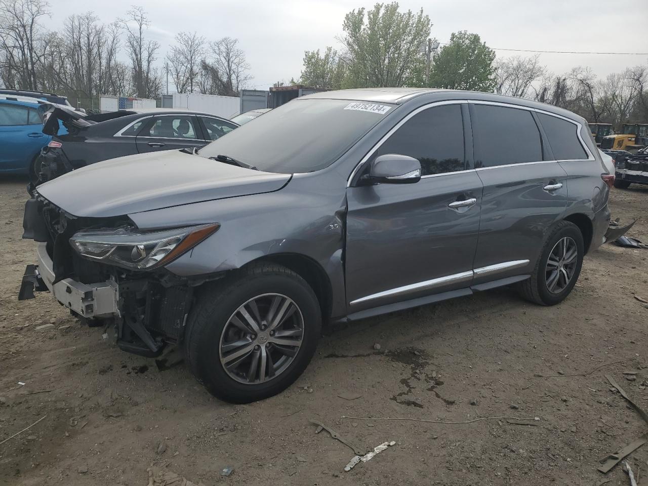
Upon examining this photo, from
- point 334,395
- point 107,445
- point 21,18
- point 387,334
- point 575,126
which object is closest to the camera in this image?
point 107,445

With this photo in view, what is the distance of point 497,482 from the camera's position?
2.47m

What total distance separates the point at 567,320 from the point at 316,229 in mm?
2837

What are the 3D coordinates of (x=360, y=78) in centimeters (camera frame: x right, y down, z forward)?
(320, -1431, 4434)

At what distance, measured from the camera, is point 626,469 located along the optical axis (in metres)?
2.63

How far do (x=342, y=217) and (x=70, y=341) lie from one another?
2156 millimetres

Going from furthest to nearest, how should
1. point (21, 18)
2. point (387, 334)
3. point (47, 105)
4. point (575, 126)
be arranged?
point (21, 18)
point (47, 105)
point (575, 126)
point (387, 334)

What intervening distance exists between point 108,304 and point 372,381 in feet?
5.52

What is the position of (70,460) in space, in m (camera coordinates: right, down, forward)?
(-1.23, 1.06, 2.46)

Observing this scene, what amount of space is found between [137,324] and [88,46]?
5484 centimetres

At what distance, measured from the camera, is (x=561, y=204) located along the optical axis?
441 centimetres

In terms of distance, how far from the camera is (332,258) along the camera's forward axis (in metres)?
3.04

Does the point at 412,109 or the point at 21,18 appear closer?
the point at 412,109

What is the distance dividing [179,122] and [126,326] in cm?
638

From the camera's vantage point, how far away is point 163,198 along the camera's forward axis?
2656 mm

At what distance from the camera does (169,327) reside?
270 cm

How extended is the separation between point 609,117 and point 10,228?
65514mm

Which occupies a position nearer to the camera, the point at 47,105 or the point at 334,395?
the point at 334,395

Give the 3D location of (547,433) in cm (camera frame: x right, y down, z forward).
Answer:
(126, 108, 288)

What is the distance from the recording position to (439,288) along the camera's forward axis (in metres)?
3.69

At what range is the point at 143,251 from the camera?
8.17 feet

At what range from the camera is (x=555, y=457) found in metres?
2.68

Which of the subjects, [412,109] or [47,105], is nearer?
[412,109]
